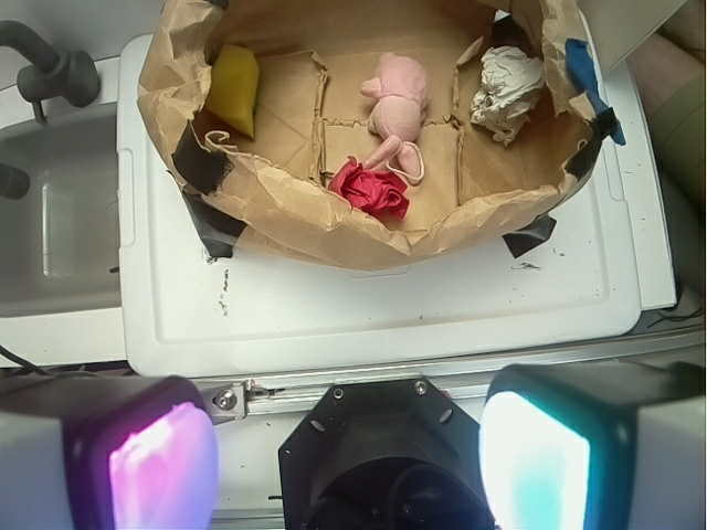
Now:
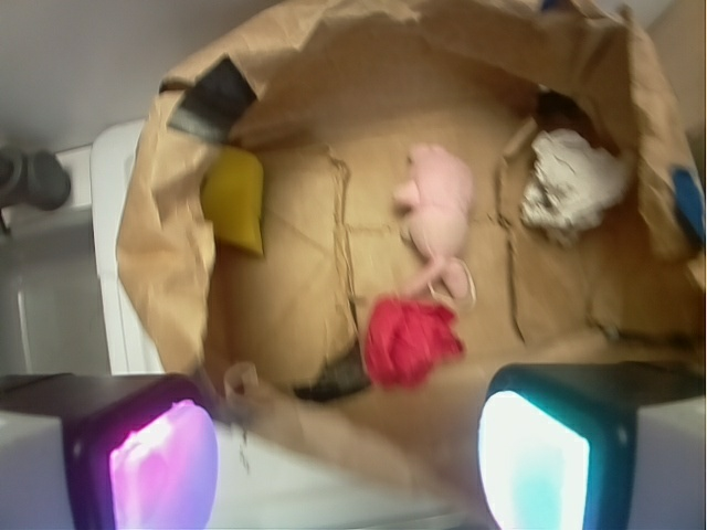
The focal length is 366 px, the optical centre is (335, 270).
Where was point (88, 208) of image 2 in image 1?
[114, 101]
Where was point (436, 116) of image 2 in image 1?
[406, 38]
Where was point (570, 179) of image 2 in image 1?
[506, 78]
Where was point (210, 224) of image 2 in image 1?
[209, 68]
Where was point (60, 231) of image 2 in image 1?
[88, 123]
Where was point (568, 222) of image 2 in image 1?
[501, 111]
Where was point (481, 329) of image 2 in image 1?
[430, 209]
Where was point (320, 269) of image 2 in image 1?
[300, 152]
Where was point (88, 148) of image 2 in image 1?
[118, 57]
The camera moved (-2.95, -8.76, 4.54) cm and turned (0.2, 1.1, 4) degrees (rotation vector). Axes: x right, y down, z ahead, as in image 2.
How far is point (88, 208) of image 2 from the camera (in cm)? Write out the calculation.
Same point in image 1: (114, 101)
Lens distortion: too large to triangulate
Depth ≈ 26.2 cm
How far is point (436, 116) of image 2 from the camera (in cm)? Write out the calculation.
Same point in image 1: (406, 38)
Lens distortion: too large to triangulate
Depth ≈ 24.5 cm
